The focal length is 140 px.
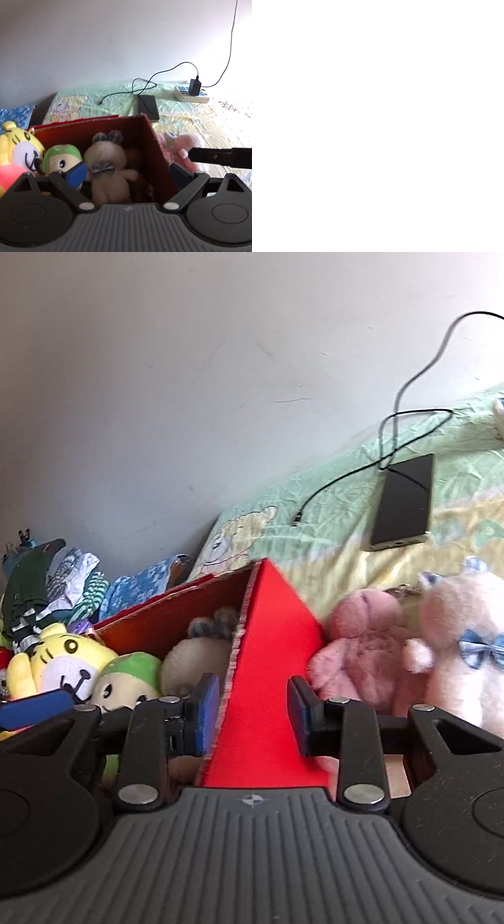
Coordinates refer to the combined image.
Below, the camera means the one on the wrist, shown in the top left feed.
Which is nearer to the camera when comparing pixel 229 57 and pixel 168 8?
pixel 168 8

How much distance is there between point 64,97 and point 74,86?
9.2 centimetres

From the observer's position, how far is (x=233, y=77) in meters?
0.75

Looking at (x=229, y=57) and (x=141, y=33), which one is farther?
(x=229, y=57)

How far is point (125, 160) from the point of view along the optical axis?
0.26 metres

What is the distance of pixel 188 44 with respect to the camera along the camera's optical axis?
0.59 meters

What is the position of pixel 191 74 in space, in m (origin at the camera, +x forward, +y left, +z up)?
(0.713, -0.365, 0.289)

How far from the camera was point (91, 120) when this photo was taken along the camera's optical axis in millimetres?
268

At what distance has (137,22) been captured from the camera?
1.658 feet

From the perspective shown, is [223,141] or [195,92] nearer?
[223,141]

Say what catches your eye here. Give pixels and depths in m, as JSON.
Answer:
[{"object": "blue plaid bow", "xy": [105, 165], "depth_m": 0.240}]

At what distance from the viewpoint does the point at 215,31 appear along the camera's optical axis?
54.2 centimetres

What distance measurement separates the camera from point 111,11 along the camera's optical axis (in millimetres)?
456

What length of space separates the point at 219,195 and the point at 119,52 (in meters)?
0.65

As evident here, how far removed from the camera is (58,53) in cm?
53.3

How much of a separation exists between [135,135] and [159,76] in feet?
1.64

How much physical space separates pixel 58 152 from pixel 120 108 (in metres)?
0.34

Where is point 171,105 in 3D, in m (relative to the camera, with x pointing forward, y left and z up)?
(0.557, -0.182, 0.084)
